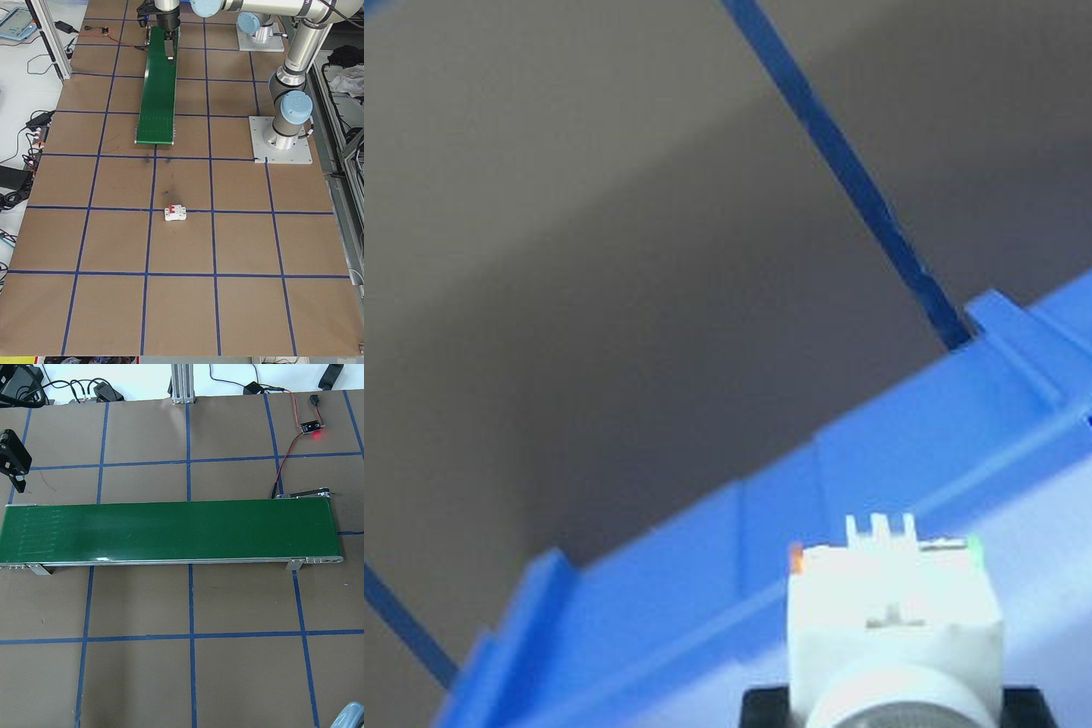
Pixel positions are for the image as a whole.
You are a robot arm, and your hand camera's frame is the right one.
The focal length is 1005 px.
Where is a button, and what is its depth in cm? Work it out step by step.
Pixel: (901, 722)
Edges: (789, 725), (1002, 699)
Size in pixels = sqrt((1002 - 789)^2 + (725 - 699)^2) = 215 px
Actual size ≈ 3.1 cm
Distance from the camera = focal length * actual size / size in pixels = 1005 * 3.1 / 215 = 14.5 cm
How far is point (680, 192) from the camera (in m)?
0.357
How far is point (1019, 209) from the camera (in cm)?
36.9
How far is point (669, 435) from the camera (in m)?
0.381
